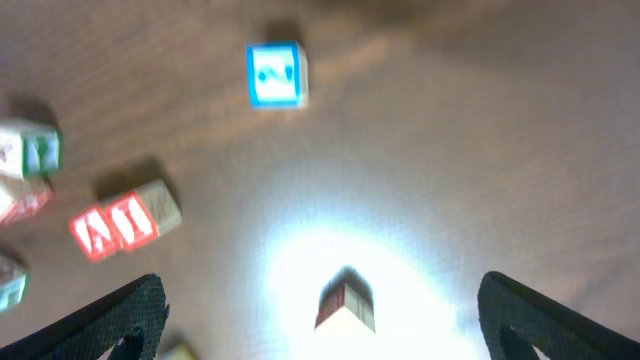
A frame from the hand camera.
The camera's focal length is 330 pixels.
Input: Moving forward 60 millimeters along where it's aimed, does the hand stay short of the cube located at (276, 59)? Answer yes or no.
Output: yes
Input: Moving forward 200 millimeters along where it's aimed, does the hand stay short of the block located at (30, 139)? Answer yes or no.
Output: no
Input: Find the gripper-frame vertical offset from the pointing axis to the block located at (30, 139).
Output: About 5 millimeters up.
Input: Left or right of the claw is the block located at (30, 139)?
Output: Should be left.
